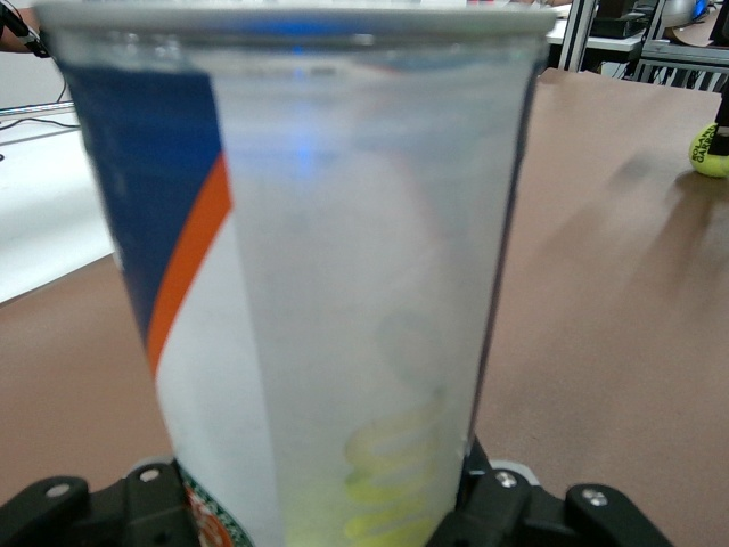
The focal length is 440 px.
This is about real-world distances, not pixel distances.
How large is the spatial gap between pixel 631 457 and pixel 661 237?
0.275 m

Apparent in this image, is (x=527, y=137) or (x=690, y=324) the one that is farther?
(x=527, y=137)

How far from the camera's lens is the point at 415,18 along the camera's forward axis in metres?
0.056

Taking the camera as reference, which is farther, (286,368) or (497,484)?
(497,484)

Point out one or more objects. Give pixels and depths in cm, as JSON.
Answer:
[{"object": "tube", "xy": [332, 285], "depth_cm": 7.0}]

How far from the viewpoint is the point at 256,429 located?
83 mm

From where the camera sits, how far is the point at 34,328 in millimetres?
336

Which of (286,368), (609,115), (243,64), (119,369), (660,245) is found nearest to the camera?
(243,64)

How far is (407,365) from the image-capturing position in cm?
8.0

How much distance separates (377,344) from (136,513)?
0.062 m

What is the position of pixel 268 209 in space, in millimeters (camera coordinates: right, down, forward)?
(-14, -10, 64)

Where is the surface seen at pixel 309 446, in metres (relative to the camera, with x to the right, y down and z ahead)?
(-0.011, 0.032, 0.084)

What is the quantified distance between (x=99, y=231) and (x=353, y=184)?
0.490 metres

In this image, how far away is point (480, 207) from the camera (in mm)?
74

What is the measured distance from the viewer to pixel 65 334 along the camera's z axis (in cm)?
33.1

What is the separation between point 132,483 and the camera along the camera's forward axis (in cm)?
9.8

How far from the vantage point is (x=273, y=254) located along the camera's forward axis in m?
0.067

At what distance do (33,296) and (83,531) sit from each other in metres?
0.357
